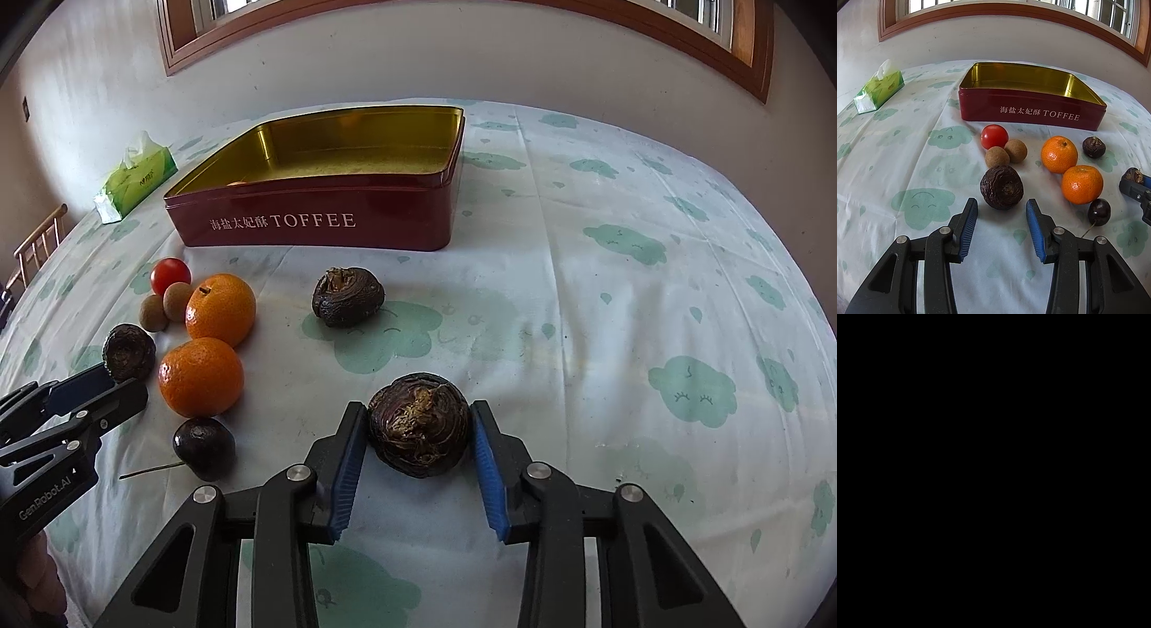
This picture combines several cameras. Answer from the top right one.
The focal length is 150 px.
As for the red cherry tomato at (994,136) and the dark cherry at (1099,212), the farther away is the red cherry tomato.
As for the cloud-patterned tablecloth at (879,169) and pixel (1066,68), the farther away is pixel (1066,68).
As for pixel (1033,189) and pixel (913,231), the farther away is pixel (1033,189).
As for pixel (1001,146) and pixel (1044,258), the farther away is pixel (1001,146).
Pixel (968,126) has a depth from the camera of 20.4 cm.
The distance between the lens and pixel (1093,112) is 18.7 cm.
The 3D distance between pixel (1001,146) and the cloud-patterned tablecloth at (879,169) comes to 16.1 cm.
